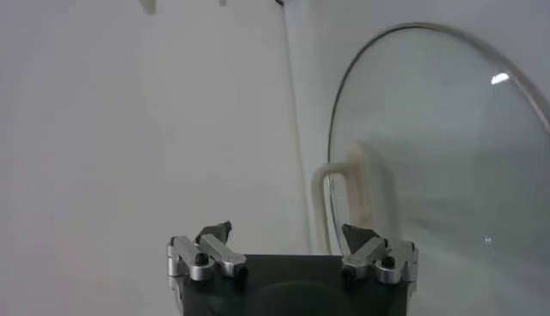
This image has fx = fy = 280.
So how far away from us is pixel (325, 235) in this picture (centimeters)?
Pixel (325, 235) sits about 44.5 centimeters away.

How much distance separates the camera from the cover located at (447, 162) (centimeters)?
Maybe 17.8 centimeters.

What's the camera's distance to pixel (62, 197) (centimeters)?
It's 48.3 centimeters away.

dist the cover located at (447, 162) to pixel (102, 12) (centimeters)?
I get 58.9 centimeters.

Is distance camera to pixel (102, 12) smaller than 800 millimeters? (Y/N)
Y.

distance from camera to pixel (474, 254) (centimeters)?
Looks like 16.7 centimeters.

